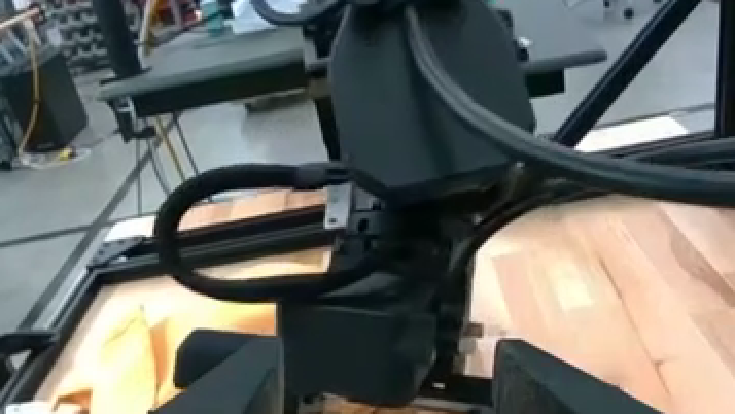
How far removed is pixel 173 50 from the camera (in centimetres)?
155.3

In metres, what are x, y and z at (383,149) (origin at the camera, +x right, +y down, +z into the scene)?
(0.005, -0.019, 0.227)

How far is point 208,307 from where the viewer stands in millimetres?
697

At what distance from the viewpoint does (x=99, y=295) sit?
3.047ft

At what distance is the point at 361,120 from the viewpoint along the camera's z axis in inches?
9.09

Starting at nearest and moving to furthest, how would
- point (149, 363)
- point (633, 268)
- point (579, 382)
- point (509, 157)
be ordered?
point (579, 382) → point (509, 157) → point (149, 363) → point (633, 268)

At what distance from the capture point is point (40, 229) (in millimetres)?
3944

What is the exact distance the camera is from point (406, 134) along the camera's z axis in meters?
0.23

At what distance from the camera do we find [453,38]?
24.0 centimetres

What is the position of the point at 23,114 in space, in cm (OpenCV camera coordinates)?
(-266.2, -71.6, 504.8)

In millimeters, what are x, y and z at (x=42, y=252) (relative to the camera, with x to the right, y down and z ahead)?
(-1828, 253, 3626)

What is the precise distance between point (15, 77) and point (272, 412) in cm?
563.6

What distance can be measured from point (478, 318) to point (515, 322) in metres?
0.04

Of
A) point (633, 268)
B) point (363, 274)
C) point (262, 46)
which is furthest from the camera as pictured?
point (262, 46)

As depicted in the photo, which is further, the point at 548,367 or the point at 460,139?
the point at 460,139

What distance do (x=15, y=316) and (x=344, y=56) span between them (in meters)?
3.23

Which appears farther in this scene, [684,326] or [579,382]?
[684,326]

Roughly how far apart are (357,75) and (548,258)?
67.2 centimetres

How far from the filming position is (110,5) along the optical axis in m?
1.20

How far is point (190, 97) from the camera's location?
1315mm

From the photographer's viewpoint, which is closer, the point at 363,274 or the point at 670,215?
the point at 363,274

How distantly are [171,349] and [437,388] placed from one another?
1.482 ft

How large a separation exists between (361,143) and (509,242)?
71.0cm
